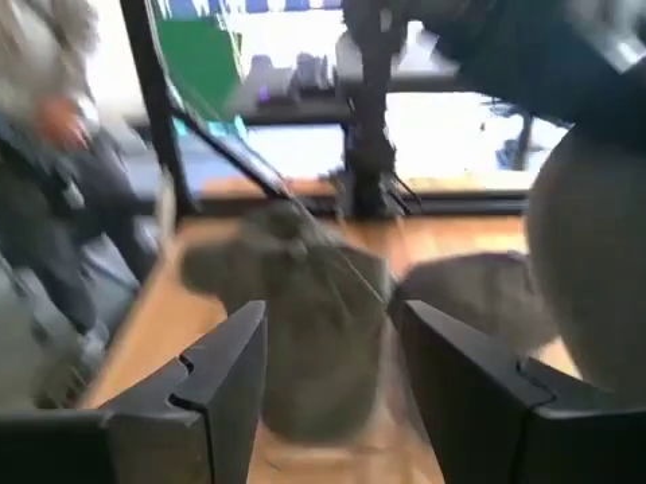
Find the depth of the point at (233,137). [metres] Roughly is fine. 0.85 m or so.
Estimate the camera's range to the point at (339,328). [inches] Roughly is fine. That's 16 in.
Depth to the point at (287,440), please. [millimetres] I'd estimate 465 mm.
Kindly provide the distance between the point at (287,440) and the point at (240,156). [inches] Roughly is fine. Straight line: 20 in.
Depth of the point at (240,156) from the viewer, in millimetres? I'd say 796 mm.
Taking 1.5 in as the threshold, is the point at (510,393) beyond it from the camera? yes
